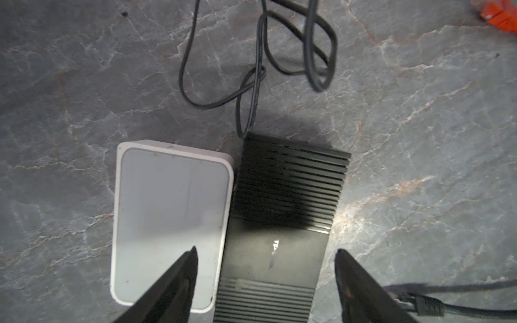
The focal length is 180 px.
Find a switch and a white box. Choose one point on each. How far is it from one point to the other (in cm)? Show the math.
Switch: at (282, 192), depth ≈ 11.3 cm
White box: at (167, 218), depth ≈ 11.5 cm
Gap in the image plane ≈ 7.4 cm
Depth gap = 11.5 − 11.3 = 0.2 cm
Total distance = √(gap in the image plane² + depth gap²) = √(7.4² + 0.2²) = 7.4 cm
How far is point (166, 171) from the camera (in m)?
0.110
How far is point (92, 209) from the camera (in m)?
0.134
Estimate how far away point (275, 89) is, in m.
0.128
